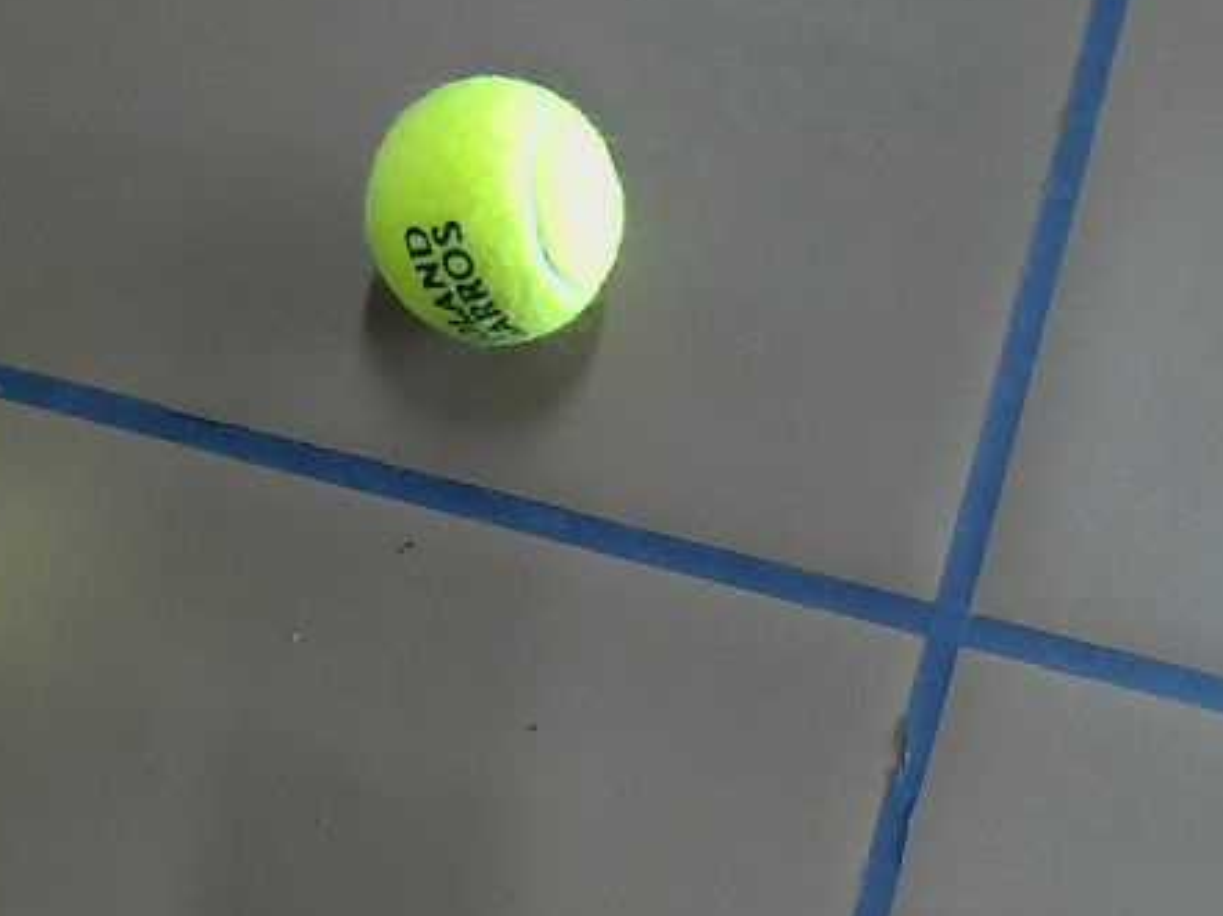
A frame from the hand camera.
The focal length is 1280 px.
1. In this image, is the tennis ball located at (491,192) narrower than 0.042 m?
No.
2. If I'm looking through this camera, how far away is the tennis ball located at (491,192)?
~0.311 m.
